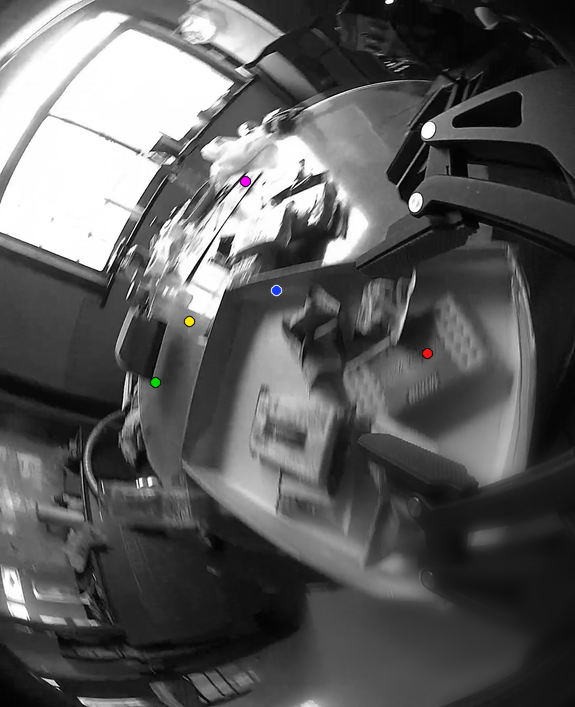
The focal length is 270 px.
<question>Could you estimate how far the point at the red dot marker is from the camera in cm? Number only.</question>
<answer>16.2</answer>
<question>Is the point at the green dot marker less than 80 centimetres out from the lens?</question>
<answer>Yes</answer>
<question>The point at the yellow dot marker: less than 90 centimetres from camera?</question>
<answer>Yes</answer>
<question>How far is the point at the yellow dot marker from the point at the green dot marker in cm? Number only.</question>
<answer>16.2</answer>
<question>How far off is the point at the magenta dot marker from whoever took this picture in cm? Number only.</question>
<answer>54.8</answer>
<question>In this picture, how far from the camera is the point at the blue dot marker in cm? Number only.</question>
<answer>30.4</answer>
